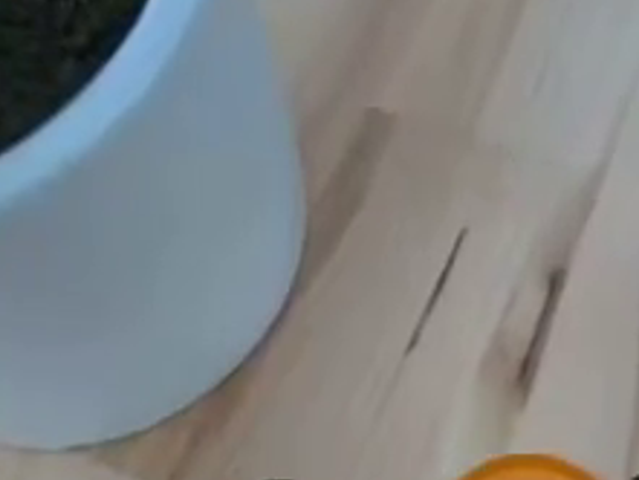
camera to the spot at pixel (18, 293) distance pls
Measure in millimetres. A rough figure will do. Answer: 129 millimeters
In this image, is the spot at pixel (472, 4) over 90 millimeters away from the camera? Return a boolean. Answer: true
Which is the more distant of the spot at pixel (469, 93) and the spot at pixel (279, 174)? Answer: the spot at pixel (469, 93)
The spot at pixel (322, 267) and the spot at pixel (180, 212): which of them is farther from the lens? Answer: the spot at pixel (322, 267)
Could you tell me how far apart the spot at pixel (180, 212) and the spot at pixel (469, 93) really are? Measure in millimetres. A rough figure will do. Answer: 84 millimeters
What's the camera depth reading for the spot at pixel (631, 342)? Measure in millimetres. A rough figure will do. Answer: 168 millimeters
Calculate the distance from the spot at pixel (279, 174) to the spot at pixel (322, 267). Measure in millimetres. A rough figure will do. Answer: 26 millimeters
